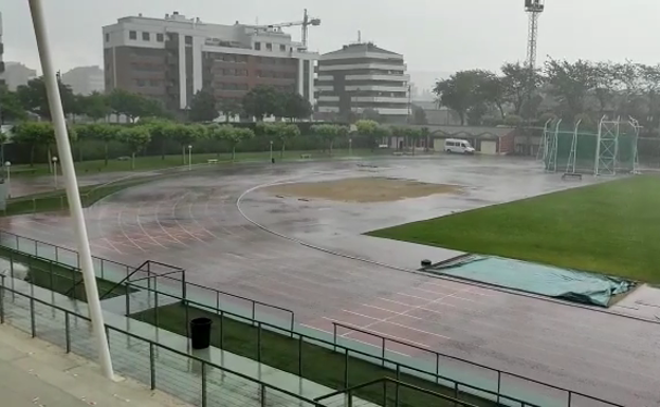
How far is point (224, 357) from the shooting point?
12.1 m

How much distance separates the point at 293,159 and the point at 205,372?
5807 cm

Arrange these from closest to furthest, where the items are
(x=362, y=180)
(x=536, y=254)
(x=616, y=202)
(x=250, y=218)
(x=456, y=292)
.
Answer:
(x=456, y=292)
(x=536, y=254)
(x=250, y=218)
(x=616, y=202)
(x=362, y=180)

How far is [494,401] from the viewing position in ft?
38.2

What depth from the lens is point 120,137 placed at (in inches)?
2116

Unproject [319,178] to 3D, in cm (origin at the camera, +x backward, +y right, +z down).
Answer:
(-4969, -70, -178)

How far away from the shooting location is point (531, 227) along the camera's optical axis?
29.2 m

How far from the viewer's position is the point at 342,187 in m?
43.7

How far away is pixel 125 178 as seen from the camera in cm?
4788

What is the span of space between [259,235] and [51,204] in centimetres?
1290

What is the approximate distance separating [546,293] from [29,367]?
13.5 meters

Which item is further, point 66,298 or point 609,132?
point 609,132

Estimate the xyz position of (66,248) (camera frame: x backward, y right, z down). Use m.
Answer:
(-22.92, -8.54, 1.47)

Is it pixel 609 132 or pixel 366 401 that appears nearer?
pixel 366 401

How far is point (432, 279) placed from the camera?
20.6 meters

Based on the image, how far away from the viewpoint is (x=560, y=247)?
25.2 meters

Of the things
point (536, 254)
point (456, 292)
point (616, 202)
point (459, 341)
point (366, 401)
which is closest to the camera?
point (366, 401)

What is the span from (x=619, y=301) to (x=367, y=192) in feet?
76.3

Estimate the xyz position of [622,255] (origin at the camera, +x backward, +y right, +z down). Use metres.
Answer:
(-23.86, 9.85, 1.75)

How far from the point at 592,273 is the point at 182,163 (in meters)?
44.5

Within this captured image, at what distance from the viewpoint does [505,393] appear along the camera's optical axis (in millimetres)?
12242

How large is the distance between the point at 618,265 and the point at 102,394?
1769 centimetres

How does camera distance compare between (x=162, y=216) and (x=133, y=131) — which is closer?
(x=162, y=216)
